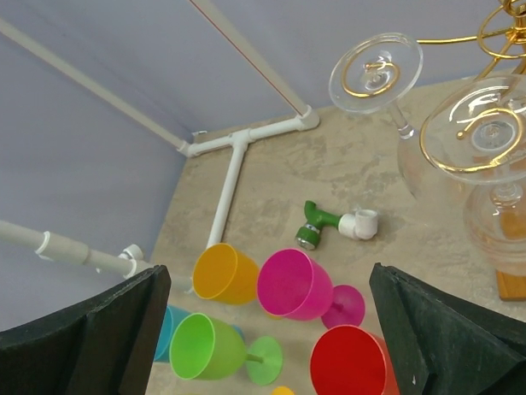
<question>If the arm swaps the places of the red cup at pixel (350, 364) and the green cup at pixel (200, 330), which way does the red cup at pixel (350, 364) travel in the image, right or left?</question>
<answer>Left.</answer>
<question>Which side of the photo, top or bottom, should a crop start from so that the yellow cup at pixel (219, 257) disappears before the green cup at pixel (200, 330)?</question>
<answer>Top.</answer>
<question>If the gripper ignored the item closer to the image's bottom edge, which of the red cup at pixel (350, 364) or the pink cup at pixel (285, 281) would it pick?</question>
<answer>The pink cup.</answer>
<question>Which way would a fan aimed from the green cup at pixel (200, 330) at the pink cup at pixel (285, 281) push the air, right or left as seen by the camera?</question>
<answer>Right.</answer>
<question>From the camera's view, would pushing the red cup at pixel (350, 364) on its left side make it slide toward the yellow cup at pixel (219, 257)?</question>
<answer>No.</answer>
